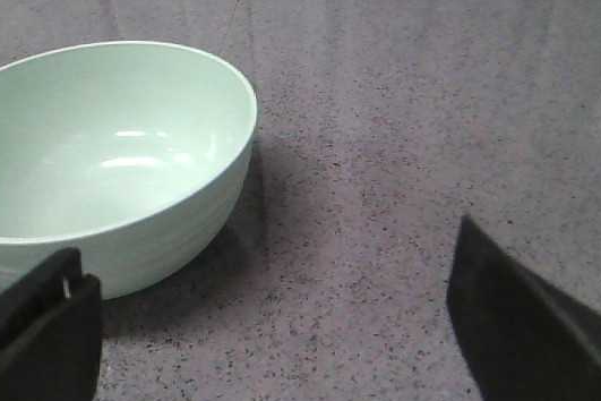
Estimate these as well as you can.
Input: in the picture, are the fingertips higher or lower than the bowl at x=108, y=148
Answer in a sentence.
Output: The fingertips are lower in the picture.
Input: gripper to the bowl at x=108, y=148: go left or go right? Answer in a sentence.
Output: The lateral correction needed for the bowl at x=108, y=148 is to the left.
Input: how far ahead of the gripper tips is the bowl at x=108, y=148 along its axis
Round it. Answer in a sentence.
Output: Only counting the approach direction, the bowl at x=108, y=148 is forward of the fingertip plane by 11 inches.
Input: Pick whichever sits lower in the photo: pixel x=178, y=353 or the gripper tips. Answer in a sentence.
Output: In the photo, pixel x=178, y=353 appears lower than the gripper tips.
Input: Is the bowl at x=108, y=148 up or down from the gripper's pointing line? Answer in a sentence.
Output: In gripper coordinates, the vertical direction toward the bowl at x=108, y=148 is down.
